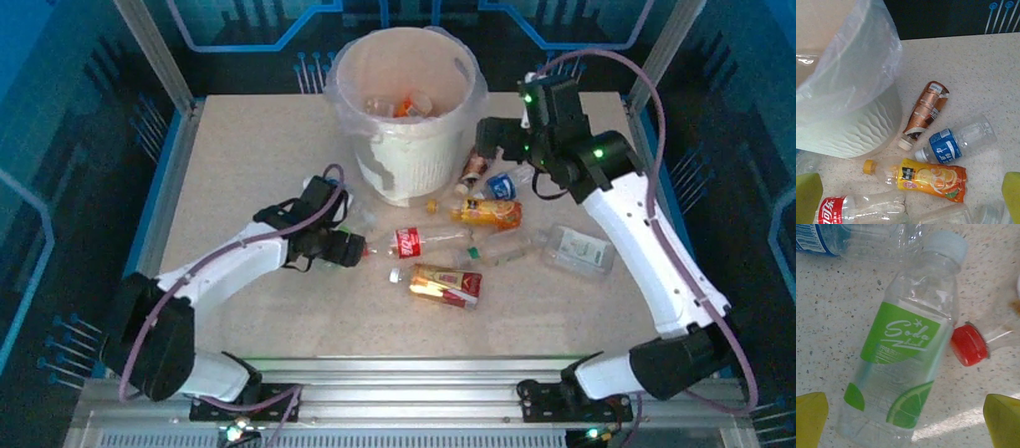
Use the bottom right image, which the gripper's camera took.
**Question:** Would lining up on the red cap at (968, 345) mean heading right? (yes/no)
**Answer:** yes

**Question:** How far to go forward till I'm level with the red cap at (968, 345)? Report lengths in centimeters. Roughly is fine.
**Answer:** 4

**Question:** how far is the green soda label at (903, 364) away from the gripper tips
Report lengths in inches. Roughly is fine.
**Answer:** 1

